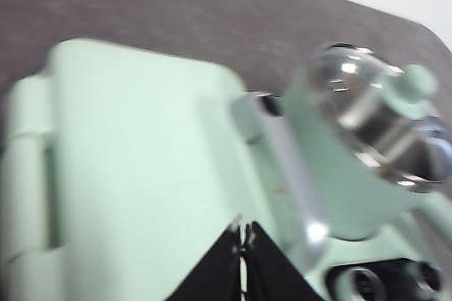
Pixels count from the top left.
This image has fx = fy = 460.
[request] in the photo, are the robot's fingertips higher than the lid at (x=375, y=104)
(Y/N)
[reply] N.
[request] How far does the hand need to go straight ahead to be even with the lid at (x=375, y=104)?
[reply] Still 253 millimetres.
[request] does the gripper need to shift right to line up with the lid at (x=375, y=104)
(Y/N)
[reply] Y
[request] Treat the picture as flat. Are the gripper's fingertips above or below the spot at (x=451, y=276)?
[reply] The gripper's fingertips appear above the spot at (x=451, y=276) in the picture.
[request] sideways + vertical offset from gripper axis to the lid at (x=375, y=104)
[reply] Go 105 millimetres right and 44 millimetres down.
